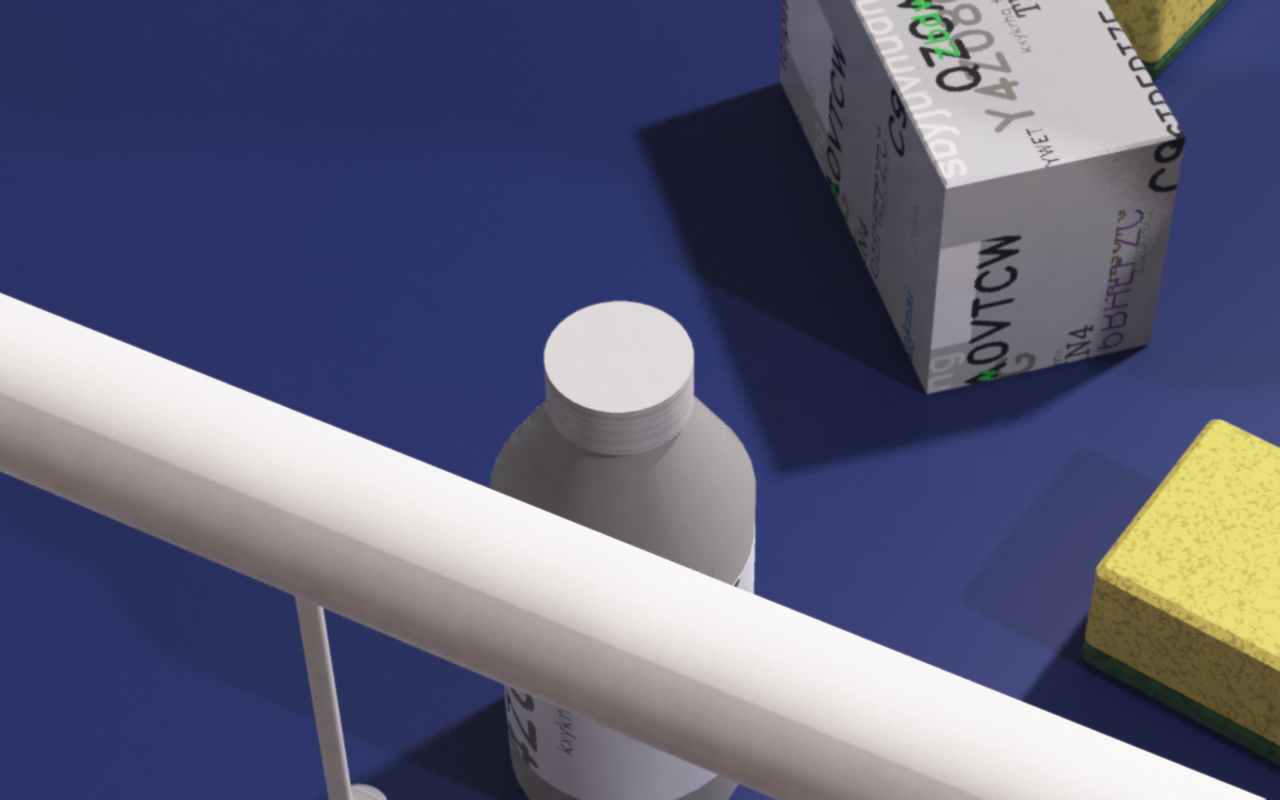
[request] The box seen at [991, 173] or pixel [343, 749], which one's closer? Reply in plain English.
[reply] Pixel [343, 749] sits closer.
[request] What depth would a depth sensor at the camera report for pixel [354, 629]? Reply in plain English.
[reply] 713mm or so.
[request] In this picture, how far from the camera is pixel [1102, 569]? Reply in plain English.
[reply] It's 678mm away.
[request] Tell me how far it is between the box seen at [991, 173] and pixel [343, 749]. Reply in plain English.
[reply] That's roughly 279mm.
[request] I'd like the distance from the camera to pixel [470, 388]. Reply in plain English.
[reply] Roughly 764mm from the viewpoint.
